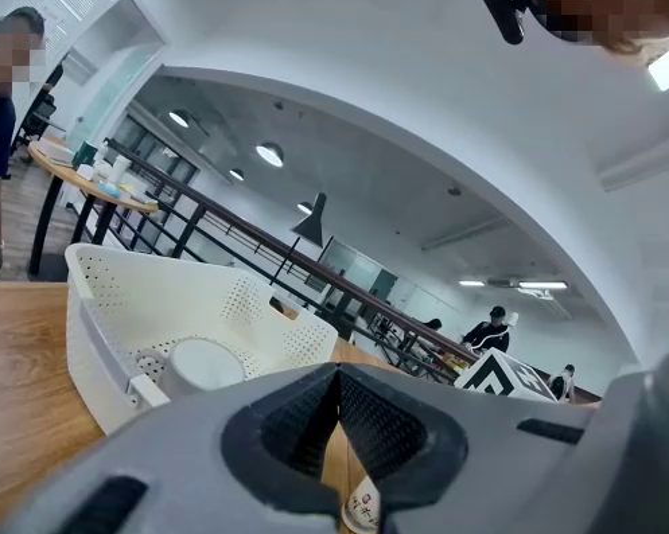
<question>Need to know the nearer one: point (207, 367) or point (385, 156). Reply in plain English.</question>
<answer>Looking at point (207, 367) and point (385, 156), the camera sits closer to point (207, 367).</answer>
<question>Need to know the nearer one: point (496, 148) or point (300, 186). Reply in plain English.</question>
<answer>Looking at point (496, 148) and point (300, 186), the camera sits closer to point (496, 148).</answer>
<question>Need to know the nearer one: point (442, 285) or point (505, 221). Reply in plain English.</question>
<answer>Looking at point (442, 285) and point (505, 221), the camera sits closer to point (505, 221).</answer>
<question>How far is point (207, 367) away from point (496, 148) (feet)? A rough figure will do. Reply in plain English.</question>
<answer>Measured point to point, point (207, 367) and point (496, 148) are 7 feet apart.</answer>
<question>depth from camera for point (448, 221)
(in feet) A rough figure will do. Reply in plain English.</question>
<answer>The camera is separated from point (448, 221) by 13 feet.</answer>
